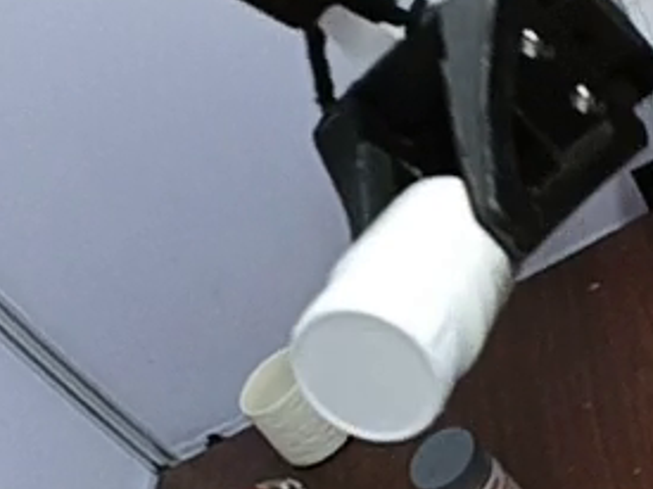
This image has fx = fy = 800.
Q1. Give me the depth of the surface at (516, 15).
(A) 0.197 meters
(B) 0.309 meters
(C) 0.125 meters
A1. (A)

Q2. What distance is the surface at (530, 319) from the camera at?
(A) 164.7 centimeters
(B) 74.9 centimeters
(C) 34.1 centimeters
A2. (B)

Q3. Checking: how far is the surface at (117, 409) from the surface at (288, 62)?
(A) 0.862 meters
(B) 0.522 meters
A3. (B)

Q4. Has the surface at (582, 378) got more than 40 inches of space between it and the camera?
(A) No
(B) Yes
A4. (A)

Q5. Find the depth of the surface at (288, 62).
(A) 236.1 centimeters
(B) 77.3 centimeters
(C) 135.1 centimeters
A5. (B)

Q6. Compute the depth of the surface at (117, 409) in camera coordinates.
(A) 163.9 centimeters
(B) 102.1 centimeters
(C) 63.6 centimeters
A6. (B)

